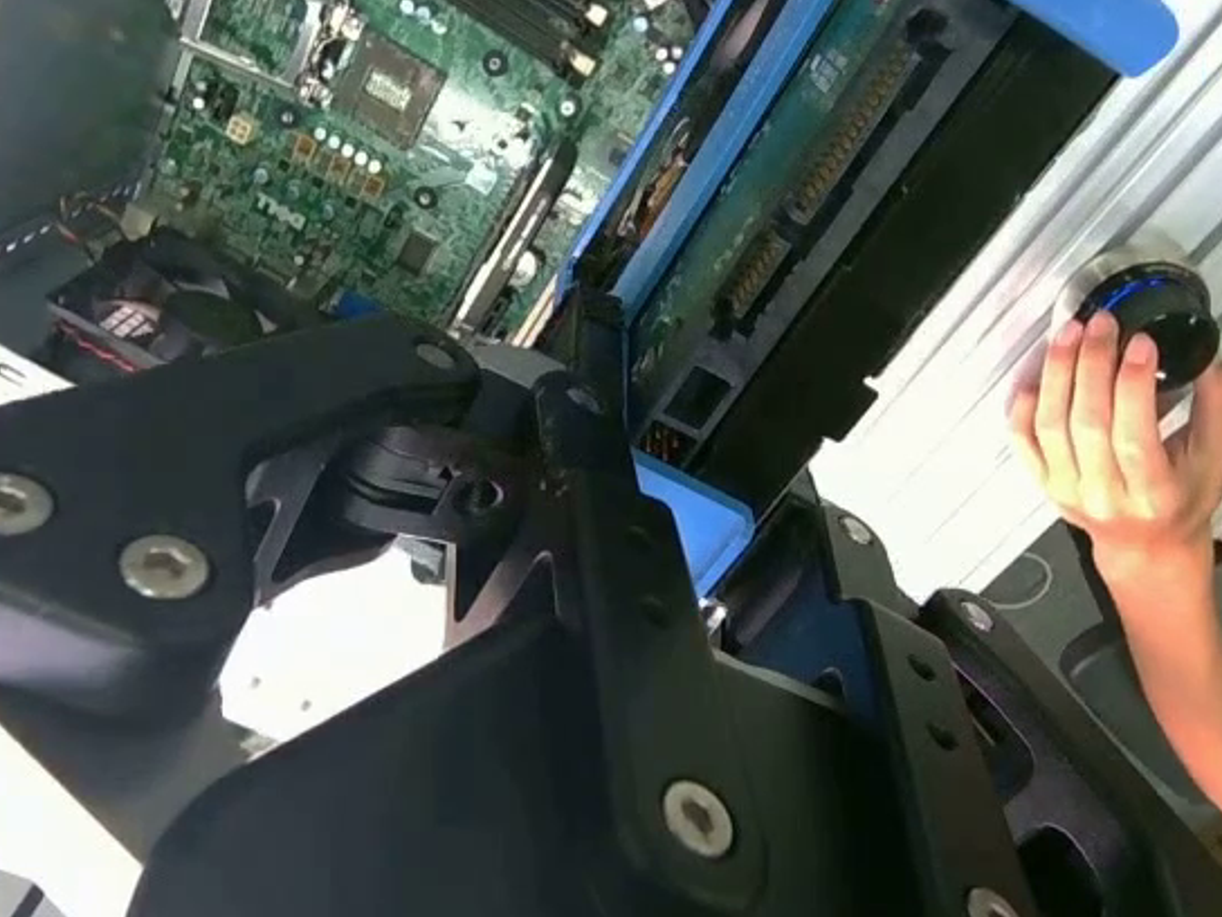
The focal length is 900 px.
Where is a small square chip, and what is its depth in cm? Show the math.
Pixel: (389, 88)
Opposite edges: (346, 70), (428, 111)
Size in pixels = sqrt((428 - 346)^2 + (111 - 70)^2) = 92 px
Actual size ≈ 4.2 cm
Distance from the camera = focal length * actual size / size in pixels = 900 * 4.2 / 92 = 41.1 cm
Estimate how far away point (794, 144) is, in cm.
11.7
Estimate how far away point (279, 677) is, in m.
0.66
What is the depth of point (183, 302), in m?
0.38
